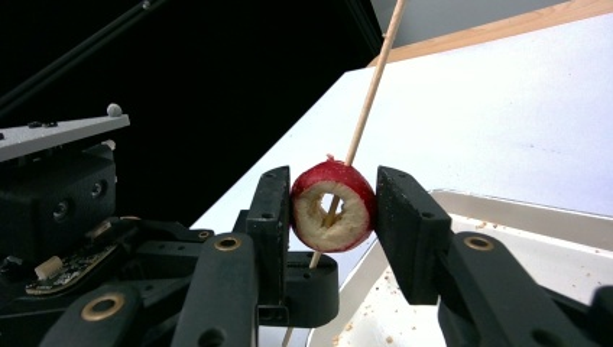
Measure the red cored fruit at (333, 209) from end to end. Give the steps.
Physical size: about 2.7 cm
Edge pixels: (333, 158), (333, 252)
Size in the image = 252 - 158 = 94 px
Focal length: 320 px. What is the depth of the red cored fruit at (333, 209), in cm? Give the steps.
Depth = focal length * physical size / size in the image = 320 * 2.7 / 94 = 9.2 cm
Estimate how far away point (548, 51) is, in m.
0.29
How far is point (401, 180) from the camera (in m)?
0.09
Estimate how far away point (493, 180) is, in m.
0.23
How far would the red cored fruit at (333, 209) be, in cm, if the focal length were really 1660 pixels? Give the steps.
Depth = focal length * physical size / size in the image = 1660 * 2.7 / 94 = 47.7 cm
